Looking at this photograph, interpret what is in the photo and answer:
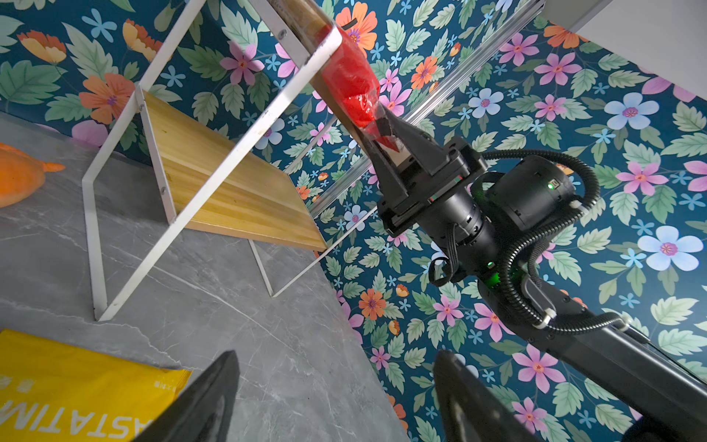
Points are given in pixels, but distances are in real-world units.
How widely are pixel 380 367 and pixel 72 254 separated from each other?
2.370ft

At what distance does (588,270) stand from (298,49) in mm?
734

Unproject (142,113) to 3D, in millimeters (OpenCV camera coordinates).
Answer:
(-230, -121, 288)

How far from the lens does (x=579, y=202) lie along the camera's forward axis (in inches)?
9.57

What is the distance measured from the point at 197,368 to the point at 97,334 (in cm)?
11.6

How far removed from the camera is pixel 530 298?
0.236m

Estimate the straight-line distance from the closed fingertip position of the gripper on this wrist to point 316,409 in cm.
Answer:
42.5

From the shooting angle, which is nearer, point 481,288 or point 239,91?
point 481,288

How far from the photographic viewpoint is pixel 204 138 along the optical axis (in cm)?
35.5

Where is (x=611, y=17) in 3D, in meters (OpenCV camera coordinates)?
(0.708, -0.501, 0.641)

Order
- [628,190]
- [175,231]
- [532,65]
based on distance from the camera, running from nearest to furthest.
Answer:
[175,231]
[628,190]
[532,65]

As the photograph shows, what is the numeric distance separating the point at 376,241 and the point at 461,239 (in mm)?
560

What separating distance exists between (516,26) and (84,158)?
3.457ft

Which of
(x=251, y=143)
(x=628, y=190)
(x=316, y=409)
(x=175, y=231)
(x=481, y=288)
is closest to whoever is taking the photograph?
(x=251, y=143)

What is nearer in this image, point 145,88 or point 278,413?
point 145,88

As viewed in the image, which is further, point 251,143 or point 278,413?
point 278,413

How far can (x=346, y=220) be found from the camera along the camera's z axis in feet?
2.858

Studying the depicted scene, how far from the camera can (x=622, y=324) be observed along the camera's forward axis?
243 mm

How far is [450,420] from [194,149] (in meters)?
0.358

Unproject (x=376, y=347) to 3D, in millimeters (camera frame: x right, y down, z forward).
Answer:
(111, 353, 750)

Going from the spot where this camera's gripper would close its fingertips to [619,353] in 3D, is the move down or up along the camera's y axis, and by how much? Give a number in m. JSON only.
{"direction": "down", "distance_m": 0.066}

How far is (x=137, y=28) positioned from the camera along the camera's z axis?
351 mm

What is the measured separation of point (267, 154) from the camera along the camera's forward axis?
637 millimetres

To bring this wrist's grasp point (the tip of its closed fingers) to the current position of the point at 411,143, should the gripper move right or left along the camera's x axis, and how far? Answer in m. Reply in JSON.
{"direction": "right", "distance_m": 0.063}

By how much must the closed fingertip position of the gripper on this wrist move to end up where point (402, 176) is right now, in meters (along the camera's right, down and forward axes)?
(0.060, -0.092, 0.138)

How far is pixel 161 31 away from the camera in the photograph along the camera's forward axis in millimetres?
366

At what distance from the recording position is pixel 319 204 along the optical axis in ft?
2.971
